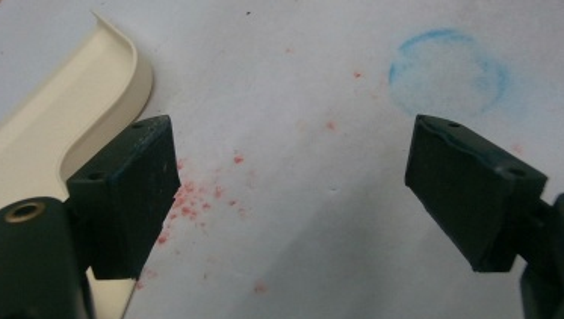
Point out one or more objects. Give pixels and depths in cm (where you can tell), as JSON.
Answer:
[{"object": "faint blue ring", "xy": [445, 70]}, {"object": "cream dustpan", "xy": [46, 127], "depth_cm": 20.8}]

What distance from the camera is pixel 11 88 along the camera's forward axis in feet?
0.79

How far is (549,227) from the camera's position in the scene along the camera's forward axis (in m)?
0.07

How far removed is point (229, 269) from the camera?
135 millimetres

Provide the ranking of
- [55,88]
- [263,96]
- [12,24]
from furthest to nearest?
[12,24] > [55,88] > [263,96]

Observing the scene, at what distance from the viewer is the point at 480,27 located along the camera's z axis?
146 millimetres

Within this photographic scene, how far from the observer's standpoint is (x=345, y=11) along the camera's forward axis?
0.569 feet

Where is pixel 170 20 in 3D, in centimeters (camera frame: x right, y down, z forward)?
(-7.5, -9.3, 21.7)

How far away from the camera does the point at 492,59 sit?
0.455ft

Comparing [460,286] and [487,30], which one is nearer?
[460,286]

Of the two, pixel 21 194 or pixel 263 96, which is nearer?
pixel 263 96

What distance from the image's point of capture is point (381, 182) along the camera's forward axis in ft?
0.43

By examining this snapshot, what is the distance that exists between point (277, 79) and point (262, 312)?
109mm

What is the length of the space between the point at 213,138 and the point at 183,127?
21mm

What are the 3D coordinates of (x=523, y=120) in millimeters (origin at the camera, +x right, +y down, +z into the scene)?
(92, -15, 125)

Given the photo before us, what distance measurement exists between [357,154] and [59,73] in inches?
8.45

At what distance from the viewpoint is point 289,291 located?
12.5 cm

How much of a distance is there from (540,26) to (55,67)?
0.29 metres
